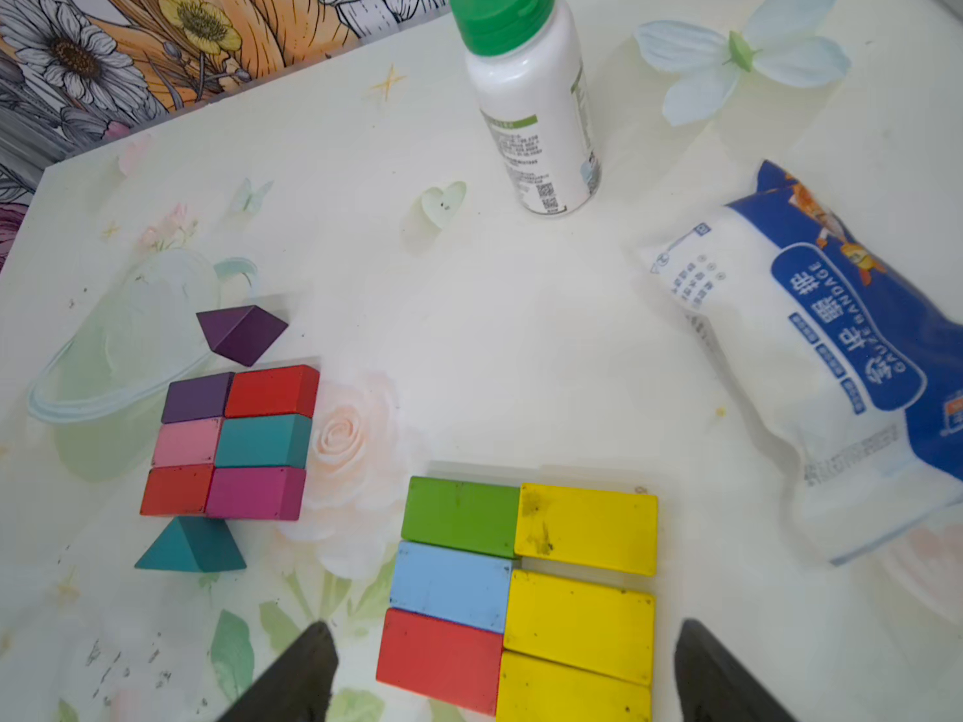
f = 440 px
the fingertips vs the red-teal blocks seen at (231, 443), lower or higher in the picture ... lower
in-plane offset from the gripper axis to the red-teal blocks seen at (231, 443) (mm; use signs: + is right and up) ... (-176, -65)
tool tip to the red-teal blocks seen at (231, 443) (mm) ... 254
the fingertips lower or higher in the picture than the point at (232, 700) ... higher
